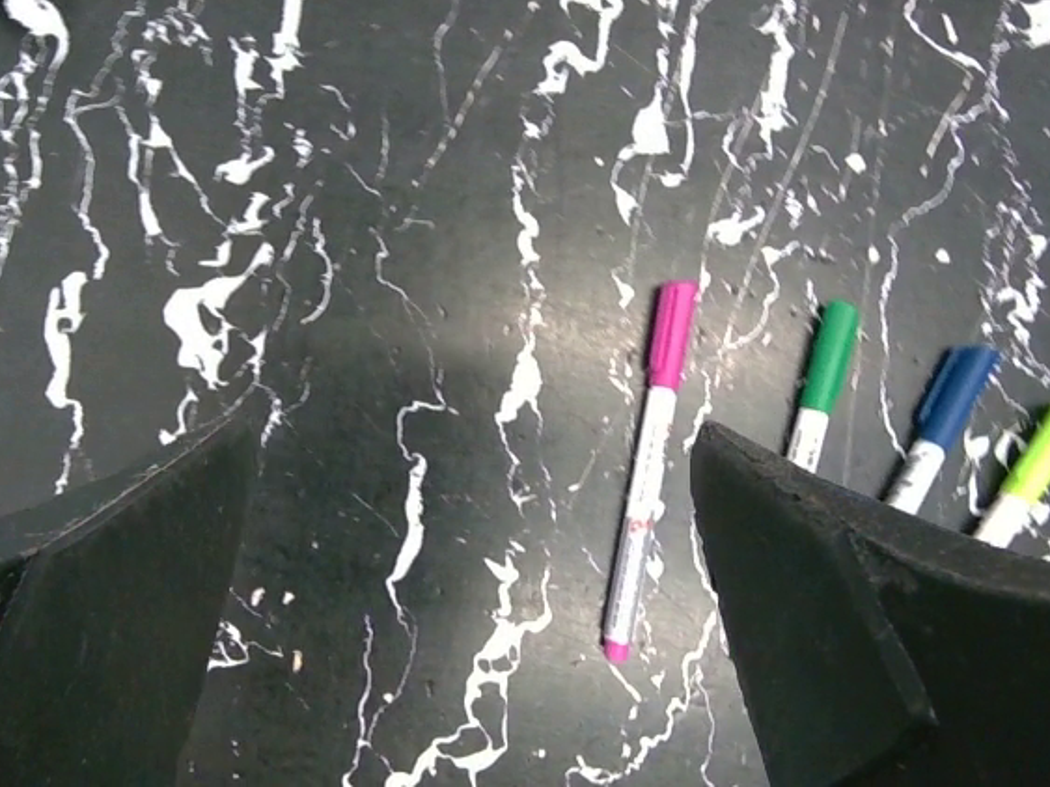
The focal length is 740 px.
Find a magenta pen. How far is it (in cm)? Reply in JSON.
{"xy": [648, 470], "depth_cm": 26.7}
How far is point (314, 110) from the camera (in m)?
0.28
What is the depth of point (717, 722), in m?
0.27
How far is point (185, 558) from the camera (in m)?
0.12
